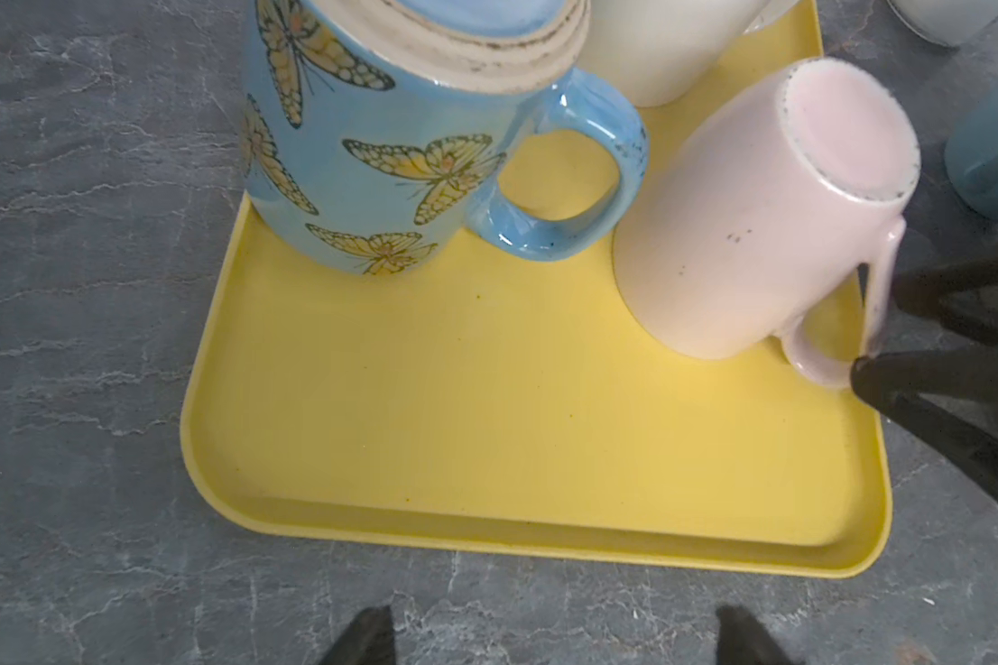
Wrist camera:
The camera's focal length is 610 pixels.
From the camera's perspective, if the gripper moves sideways to knock the pink mug at column 781, row 193 aside, is the gripper side farthest from the pink mug at column 781, row 193 its left or right?
[A] right
[B] left

[B] left

In the OpenGL convention, where the camera looks down the negative z axis, which object has the more negative z value, the pink mug at column 781, row 193 or the blue butterfly mug at column 414, row 35?
[A] the pink mug
[B] the blue butterfly mug

[A] the pink mug

Rotate the picture 90 degrees clockwise. Does the pink mug at column 781, row 193 end up below or above the blue butterfly mug at column 414, row 35?
[A] above
[B] below

[B] below

Advising a photographer using on-camera flash on two matching objects: which risks being underexposed, the blue butterfly mug at column 414, row 35 or the pink mug at column 781, row 193?
[A] the pink mug
[B] the blue butterfly mug

[A] the pink mug

